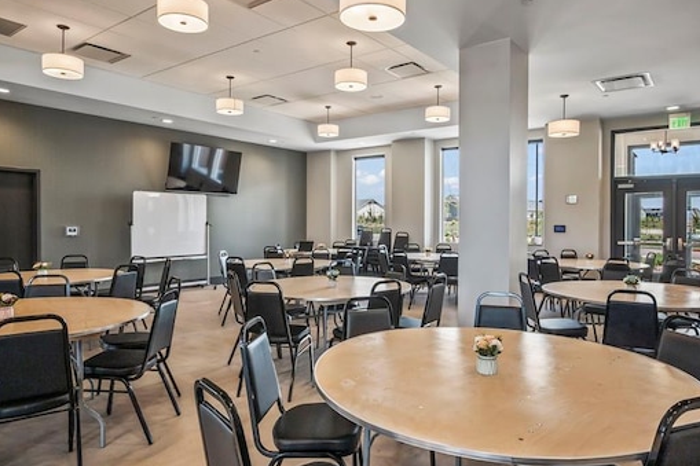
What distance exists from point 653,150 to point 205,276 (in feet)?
29.8

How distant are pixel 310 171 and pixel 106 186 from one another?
5.09 m

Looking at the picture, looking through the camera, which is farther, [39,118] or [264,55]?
[39,118]

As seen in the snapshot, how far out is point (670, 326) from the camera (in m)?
3.58

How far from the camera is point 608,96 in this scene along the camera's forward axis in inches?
272

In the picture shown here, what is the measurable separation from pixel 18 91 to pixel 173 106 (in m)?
2.16

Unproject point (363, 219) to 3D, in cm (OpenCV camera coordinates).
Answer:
(36, -35, 1199)

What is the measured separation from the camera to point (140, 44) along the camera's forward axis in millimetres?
6107

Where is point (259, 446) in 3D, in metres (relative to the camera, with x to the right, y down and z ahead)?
(-0.39, 0.92, 2.06)

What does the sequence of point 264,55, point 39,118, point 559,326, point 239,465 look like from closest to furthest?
1. point 239,465
2. point 559,326
3. point 264,55
4. point 39,118

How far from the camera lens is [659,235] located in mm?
8266

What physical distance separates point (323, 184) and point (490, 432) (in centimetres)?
1090

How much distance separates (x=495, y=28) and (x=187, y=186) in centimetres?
701

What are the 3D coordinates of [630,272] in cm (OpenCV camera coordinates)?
(362, 51, 593)

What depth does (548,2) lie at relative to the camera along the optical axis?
3.84 meters

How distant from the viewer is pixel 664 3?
151 inches

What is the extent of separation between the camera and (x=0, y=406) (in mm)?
2491

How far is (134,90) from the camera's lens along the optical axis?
7.70m

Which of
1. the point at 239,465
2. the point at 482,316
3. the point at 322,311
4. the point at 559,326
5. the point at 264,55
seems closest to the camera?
the point at 239,465

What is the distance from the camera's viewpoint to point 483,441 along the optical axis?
1.45 meters

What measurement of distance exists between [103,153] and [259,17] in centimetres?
501

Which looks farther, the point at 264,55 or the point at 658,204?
the point at 658,204

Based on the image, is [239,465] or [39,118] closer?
[239,465]
